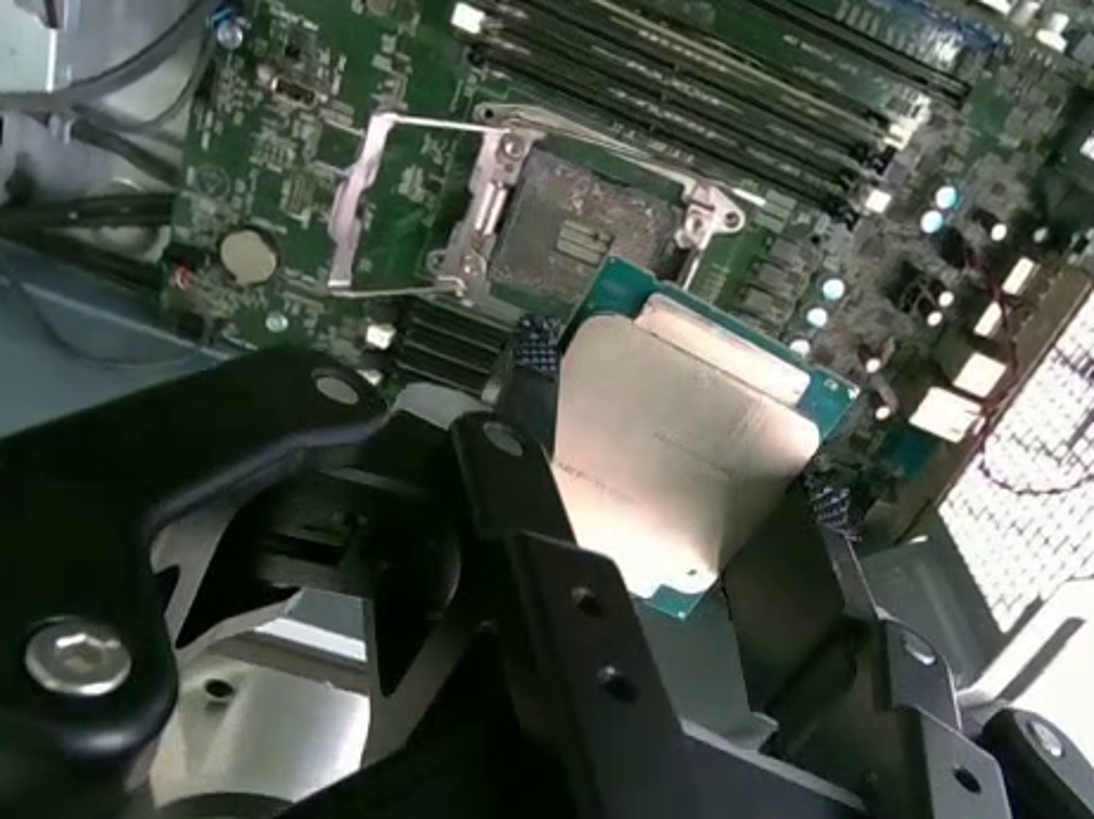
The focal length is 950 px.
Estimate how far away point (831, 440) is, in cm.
39.2
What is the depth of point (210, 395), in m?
0.09
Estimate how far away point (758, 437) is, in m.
0.15
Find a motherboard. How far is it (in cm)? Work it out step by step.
Position in the image: (803, 136)
Opposite edges: (186, 172), (1040, 172)
Span in the image = 1040 - 186 = 854 px
Physical span ≈ 30.4 cm
Distance from the camera = focal length · physical span / span in the image = 950 · 30.4 / 854 = 33.8 cm
